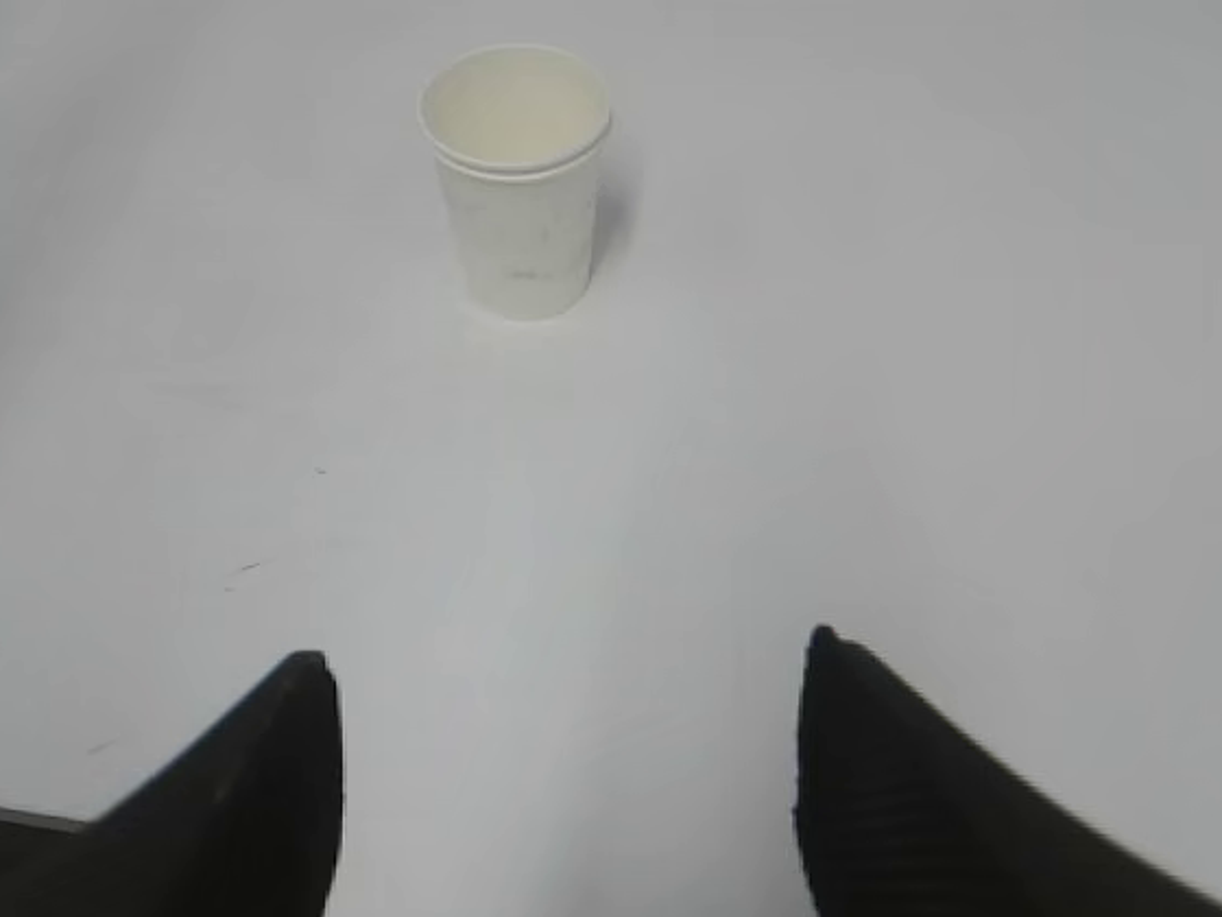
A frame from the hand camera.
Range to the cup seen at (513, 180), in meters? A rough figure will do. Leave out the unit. 0.38
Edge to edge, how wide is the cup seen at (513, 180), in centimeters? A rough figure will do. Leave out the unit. 6
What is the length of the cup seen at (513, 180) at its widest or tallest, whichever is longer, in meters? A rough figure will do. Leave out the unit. 0.10
